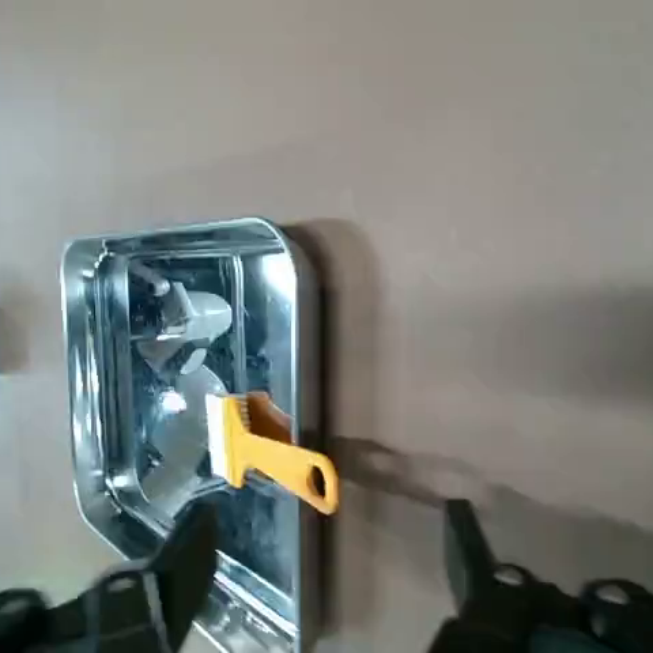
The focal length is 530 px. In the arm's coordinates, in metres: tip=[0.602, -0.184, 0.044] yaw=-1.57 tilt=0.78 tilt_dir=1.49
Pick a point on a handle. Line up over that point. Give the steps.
Handle: pixel (293, 465)
Spot straight below the gripper: (424, 476)
Error right in the image ≈ -0.036 m
Error up in the image ≈ 0.003 m
Image right, in the arm's axes = (cos(yaw), sin(yaw)) = (cos(-1.57), sin(-1.57)) = (0.001, -1.000)
Image up, in the arm's axes = (-sin(yaw), cos(yaw)) = (1.000, 0.001)
Move = error right × image right + error up × image up = -0.036 × (0.001, -1.000) + 0.003 × (1.000, 0.001) = (0.003, 0.036) m
Target = tip + move = (0.602, -0.184) + (0.003, 0.036) = (0.605, -0.148) m
Distance to move = √(0.003² + 0.036²) = 0.036 m
Already lined up (within 0.02 m)? 0.036 ≥ 0.02, so no
